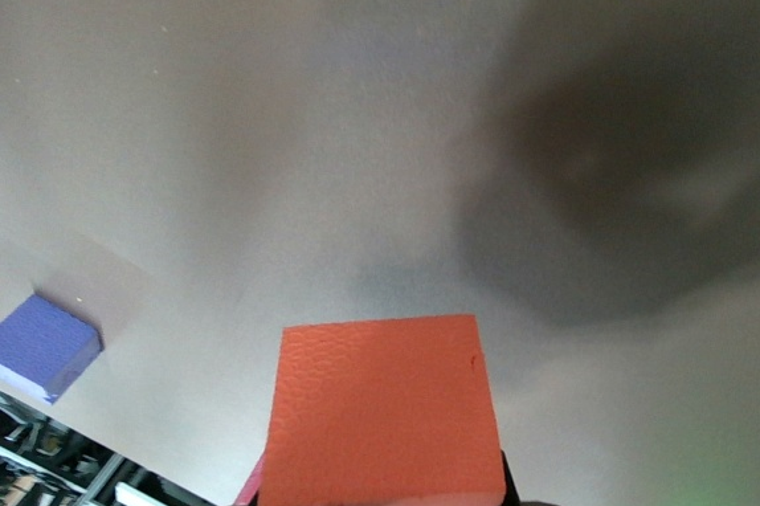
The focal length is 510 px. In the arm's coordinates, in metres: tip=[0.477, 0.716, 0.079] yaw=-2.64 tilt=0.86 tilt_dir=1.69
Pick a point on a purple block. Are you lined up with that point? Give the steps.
Purple block: at (48, 346)
Going straight down, the gripper lands at: (472, 300)
Gap right in the image ≈ -0.336 m
Gap up in the image ≈ -0.182 m
Image right, in the arm's axes = (cos(yaw), sin(yaw)) = (cos(-2.64), sin(-2.64)) = (-0.877, -0.481)
Image up, in the arm's axes = (-sin(yaw), cos(yaw)) = (0.481, -0.877)
Move = gap right · image right + gap up · image up = -0.336 · (-0.877, -0.481) + (-0.182) · (0.481, -0.877) = (0.207, 0.321) m
Goal = tip + move = (0.477, 0.716) + (0.207, 0.321) = (0.684, 1.037) m
Length of the move = √(0.207² + 0.321²) = 0.382 m
Lined up (within 0.02 m)? 0.382 ≥ 0.02, so no
